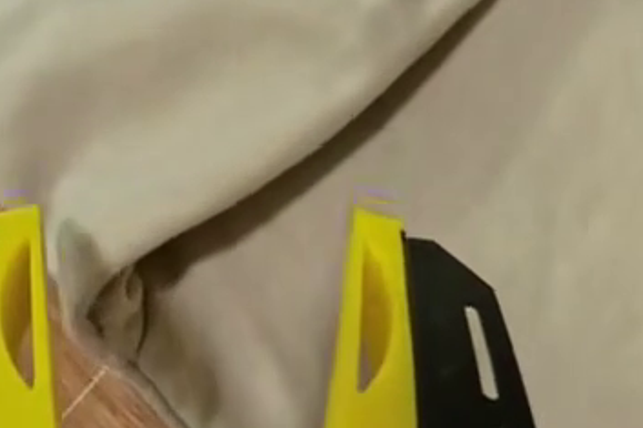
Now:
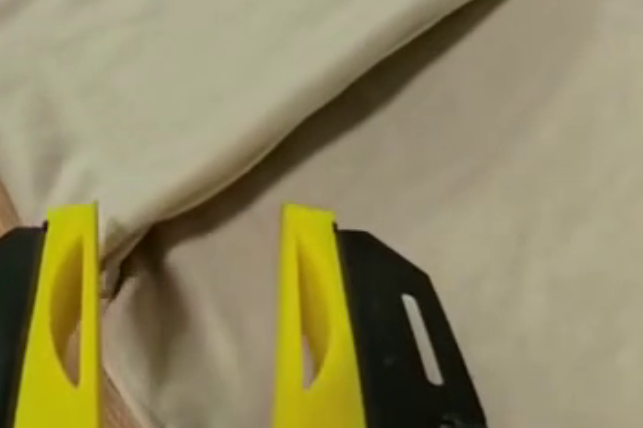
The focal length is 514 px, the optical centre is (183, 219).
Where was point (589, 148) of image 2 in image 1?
[601, 130]
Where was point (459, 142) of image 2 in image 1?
[476, 134]
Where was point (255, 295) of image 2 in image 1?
[289, 312]
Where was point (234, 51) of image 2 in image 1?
[236, 54]
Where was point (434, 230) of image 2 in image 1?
[468, 229]
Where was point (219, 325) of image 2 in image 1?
[256, 345]
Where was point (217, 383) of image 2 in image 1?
[262, 405]
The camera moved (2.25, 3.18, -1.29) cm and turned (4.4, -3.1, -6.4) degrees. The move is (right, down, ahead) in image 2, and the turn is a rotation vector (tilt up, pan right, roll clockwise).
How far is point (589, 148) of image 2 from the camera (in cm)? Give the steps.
Same point in image 1: (601, 130)
Lens distortion: too large to triangulate
Depth by eye ~ 21.9 cm
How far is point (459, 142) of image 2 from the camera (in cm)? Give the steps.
Same point in image 1: (476, 134)
Lens distortion: too large to triangulate
Depth by eye ~ 24.4 cm
